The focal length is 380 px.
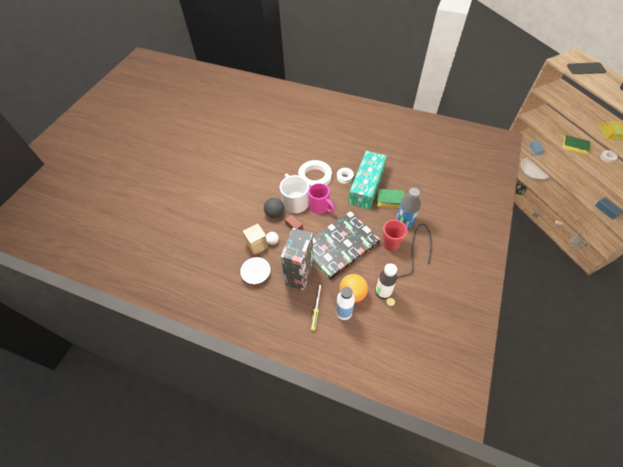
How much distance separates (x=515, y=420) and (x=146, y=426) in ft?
5.123

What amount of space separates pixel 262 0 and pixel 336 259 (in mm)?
1416

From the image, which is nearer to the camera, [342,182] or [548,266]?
[342,182]

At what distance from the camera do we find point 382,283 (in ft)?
3.350

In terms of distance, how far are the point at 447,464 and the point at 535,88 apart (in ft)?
6.051

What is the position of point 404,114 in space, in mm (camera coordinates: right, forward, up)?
(371, 1528, 477)

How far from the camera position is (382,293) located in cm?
106.4

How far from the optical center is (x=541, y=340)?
5.888 feet

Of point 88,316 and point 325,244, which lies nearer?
point 88,316

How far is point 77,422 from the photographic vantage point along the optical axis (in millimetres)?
1644

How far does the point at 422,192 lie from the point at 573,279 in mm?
1227

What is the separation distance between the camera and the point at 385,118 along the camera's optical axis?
1.515 meters

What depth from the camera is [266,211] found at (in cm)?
121.7

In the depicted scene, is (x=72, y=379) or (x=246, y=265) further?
(x=72, y=379)

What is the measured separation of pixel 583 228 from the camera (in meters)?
1.943

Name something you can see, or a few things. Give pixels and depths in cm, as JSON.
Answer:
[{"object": "bottle", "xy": [345, 303], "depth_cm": 97.7}, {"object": "mug", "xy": [319, 204], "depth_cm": 122.2}, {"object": "block", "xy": [293, 222], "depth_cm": 121.3}, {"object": "screwdriver", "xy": [315, 313], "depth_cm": 106.0}]

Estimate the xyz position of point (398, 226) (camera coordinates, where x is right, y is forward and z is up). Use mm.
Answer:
(262, 1154, 20)

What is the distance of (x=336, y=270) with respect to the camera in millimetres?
1122
